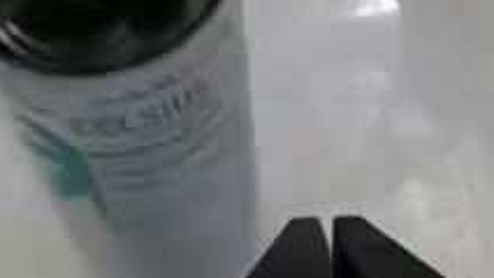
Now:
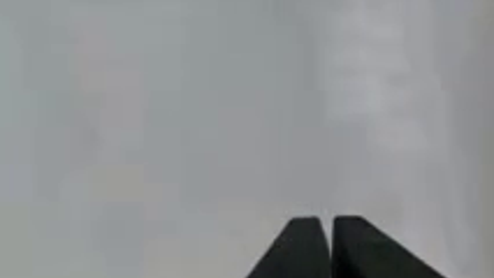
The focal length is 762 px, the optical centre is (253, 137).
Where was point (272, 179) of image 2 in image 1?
out of view
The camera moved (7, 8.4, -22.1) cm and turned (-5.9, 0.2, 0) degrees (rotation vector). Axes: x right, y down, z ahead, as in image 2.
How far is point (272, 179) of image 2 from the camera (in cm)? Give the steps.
In image 1: out of view, so can't triangulate
Estimated depth ~ 45.8 cm
